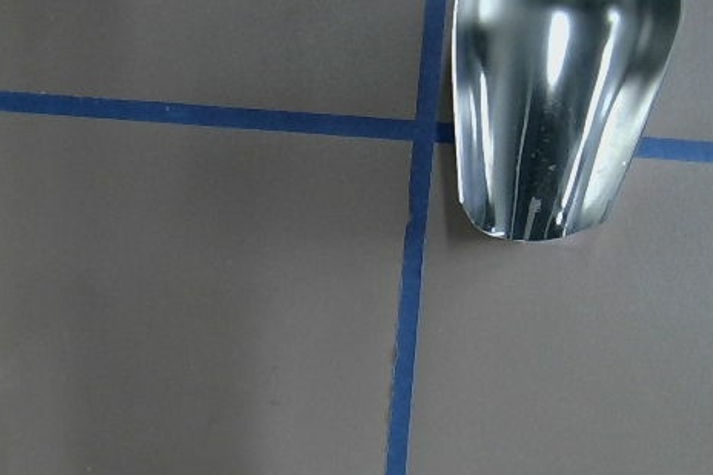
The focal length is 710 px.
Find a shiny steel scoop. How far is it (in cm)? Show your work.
Pixel: (566, 73)
Edge pixels: (451, 83), (661, 83)
Span in pixels = 661 - 451 = 210 px
Actual span ≈ 9.2 cm
Depth = focal length × actual span / span in pixels = 710 × 9.2 / 210 = 31.1 cm
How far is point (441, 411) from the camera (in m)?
0.34
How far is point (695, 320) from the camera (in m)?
0.34
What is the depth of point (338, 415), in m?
0.35
